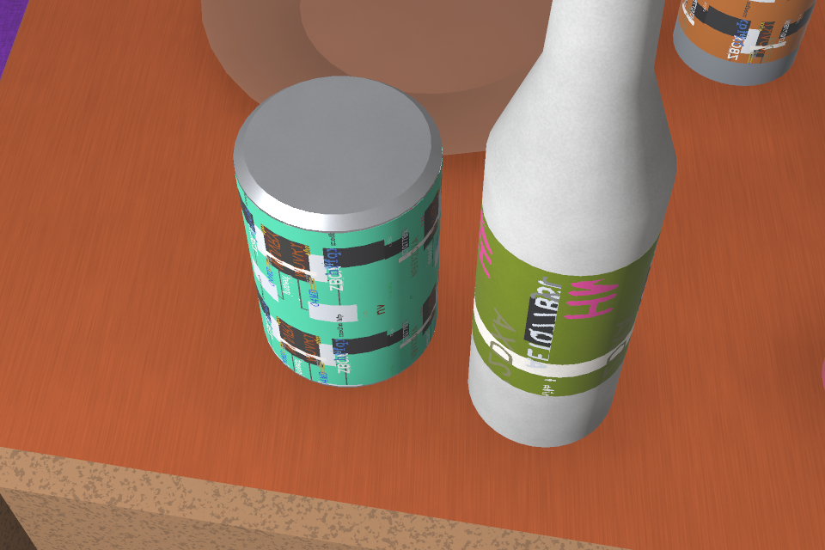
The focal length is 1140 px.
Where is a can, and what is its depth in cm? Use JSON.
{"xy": [343, 226], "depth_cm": 38.3}
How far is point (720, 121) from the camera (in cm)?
55.9
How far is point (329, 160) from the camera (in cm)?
39.7
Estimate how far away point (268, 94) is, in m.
0.551
